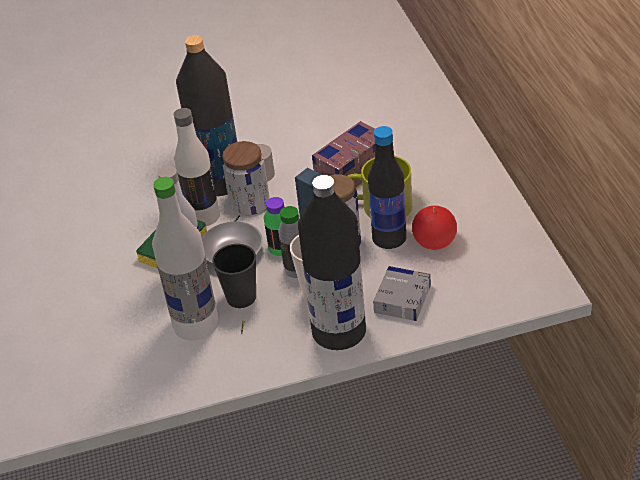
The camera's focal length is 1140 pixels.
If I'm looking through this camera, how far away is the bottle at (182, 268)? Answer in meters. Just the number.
1.74
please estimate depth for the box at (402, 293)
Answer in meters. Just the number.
1.84
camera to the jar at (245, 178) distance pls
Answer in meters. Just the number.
1.99
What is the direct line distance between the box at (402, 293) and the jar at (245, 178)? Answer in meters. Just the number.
0.36
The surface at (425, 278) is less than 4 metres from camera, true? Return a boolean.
true
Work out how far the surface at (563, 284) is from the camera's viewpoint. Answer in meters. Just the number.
1.87
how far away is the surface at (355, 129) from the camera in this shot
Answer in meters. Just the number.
2.11
